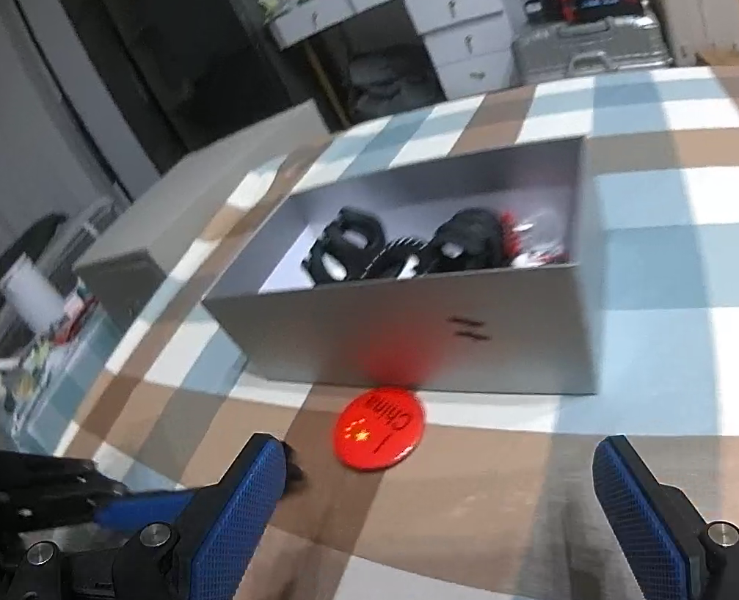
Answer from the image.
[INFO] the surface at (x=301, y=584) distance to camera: 0.151 m
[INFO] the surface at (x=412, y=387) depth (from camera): 0.198 m
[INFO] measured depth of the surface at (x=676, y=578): 0.053 m
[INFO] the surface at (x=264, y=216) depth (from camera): 0.473 m
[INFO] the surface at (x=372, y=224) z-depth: 0.234 m
